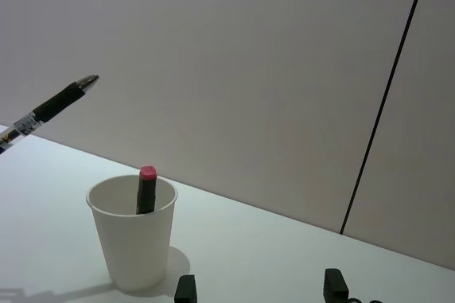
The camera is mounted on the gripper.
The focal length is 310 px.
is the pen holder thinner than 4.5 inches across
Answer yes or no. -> Yes.
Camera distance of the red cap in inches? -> 10.6 inches or so.
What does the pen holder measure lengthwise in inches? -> Somewhere around 5.0 inches.
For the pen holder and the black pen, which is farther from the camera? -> The more distant is the pen holder.
